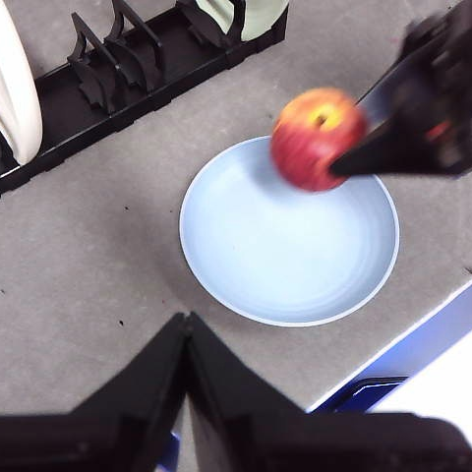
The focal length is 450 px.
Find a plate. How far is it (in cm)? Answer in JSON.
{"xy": [288, 247], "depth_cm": 42.4}
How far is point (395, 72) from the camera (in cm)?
31.8
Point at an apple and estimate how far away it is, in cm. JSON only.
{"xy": [316, 138], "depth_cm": 33.9}
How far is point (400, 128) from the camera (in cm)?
29.0
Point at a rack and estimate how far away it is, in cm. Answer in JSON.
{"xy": [100, 83], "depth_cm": 51.3}
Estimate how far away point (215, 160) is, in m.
0.46
